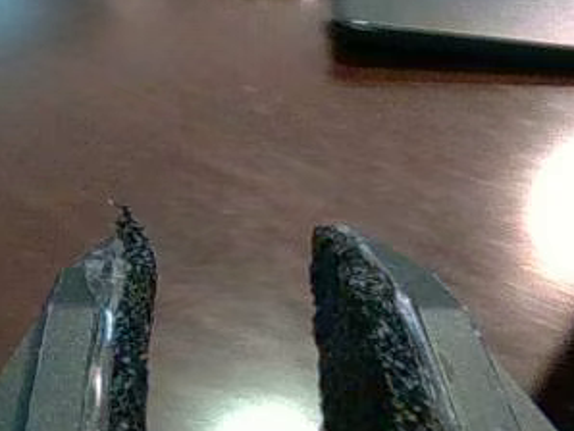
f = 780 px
Question: Can you see whether the spot at pixel (480,74) or the spot at pixel (401,297) is farther from the camera?
Answer: The spot at pixel (480,74) is the more distant one.

Question: How big is the depth gap between the spot at pixel (220,108) and the spot at pixel (345,405), in centimeters? A rough figure will do.
Answer: By about 26 cm.

Question: Looking at this photo, would you say the spot at pixel (418,351) is nearer to the camera than the spot at pixel (193,428)? Return a boolean.
Answer: True

Question: Need depth of the spot at pixel (12,212) from the camera. In centimeters, please. A rough figure will do.
Answer: Close to 27 cm.

Question: Work out how far the spot at pixel (220,108) is from the spot at pixel (401,297). In centimeters, please. A rough figure will do.
Answer: I'd say 27 cm.

